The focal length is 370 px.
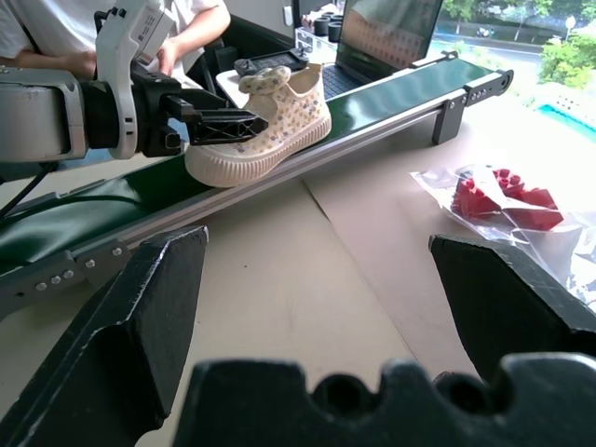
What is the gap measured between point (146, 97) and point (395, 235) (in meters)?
0.254

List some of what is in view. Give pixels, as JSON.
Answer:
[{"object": "green conveyor belt", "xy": [373, 99]}]

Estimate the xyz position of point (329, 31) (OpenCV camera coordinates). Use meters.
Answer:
(0.102, -0.544, 1.025)

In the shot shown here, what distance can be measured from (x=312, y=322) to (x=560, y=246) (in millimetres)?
217

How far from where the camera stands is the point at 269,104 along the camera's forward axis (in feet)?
1.130

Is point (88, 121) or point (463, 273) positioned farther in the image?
point (88, 121)

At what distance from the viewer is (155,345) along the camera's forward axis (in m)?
0.064

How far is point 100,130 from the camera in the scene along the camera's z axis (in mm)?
262

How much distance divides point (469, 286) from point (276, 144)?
28.3cm

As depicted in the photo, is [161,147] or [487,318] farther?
[161,147]

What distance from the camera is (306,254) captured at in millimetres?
353

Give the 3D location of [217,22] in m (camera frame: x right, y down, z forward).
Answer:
(-0.184, -0.492, 0.888)

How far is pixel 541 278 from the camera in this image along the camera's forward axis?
0.219ft

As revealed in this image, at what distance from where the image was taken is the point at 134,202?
1.088ft

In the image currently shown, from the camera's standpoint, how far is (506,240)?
321mm

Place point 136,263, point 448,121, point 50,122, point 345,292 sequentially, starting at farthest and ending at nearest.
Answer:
point 448,121 → point 345,292 → point 50,122 → point 136,263

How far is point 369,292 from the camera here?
0.321 metres

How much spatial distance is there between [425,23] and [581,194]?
44.2cm
